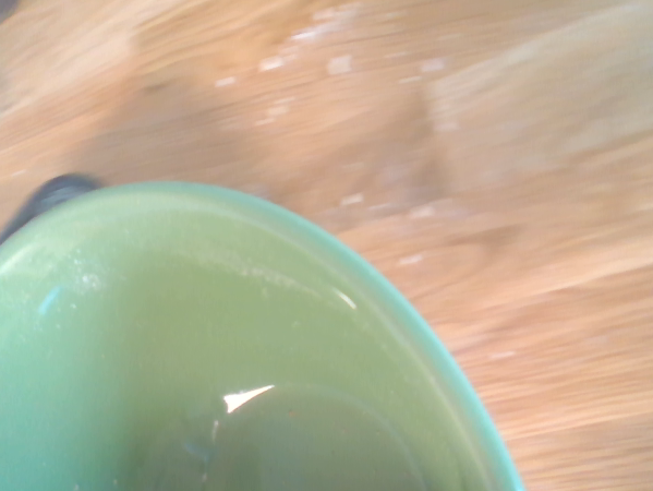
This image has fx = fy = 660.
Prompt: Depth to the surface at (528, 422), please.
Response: ~9.7 inches.

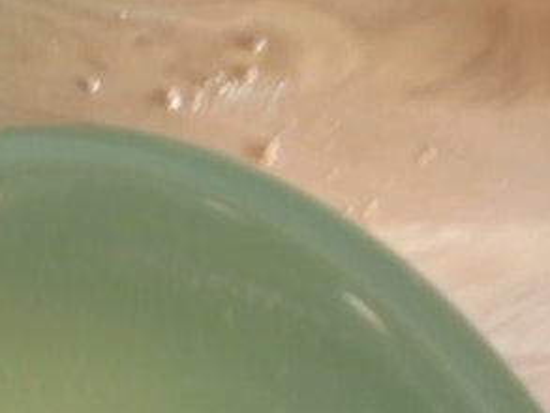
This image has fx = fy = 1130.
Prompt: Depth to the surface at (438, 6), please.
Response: ~17.4 inches.

